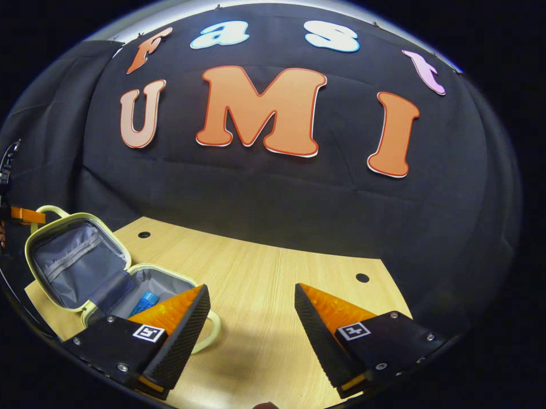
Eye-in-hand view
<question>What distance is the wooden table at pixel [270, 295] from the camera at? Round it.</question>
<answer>Seen from the camera, the wooden table at pixel [270, 295] lies at a depth of 43 centimeters.</answer>
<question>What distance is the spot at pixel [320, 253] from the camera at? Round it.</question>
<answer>Seen from the camera, the spot at pixel [320, 253] lies at a depth of 65 centimeters.</answer>
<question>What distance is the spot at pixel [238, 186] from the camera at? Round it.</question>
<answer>Seen from the camera, the spot at pixel [238, 186] lies at a depth of 56 centimeters.</answer>
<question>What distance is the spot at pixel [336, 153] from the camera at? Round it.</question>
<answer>Seen from the camera, the spot at pixel [336, 153] lies at a depth of 48 centimeters.</answer>
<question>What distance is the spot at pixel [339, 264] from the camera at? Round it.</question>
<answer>Seen from the camera, the spot at pixel [339, 264] lies at a depth of 60 centimeters.</answer>
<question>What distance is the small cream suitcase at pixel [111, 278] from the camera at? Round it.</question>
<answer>Seen from the camera, the small cream suitcase at pixel [111, 278] lies at a depth of 27 centimeters.</answer>
